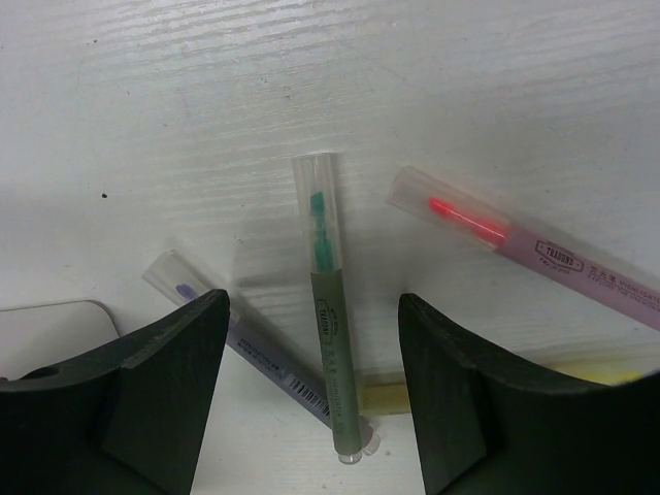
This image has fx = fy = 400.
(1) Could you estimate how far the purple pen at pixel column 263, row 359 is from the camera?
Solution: About 160 millimeters.
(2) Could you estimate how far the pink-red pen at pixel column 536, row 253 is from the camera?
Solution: About 130 millimeters.
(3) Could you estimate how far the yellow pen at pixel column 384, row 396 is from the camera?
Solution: About 163 millimeters.
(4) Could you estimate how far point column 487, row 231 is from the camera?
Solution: About 129 millimeters.
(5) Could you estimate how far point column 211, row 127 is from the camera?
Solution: About 131 millimeters.
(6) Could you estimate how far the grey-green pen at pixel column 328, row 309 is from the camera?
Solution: About 143 millimeters.
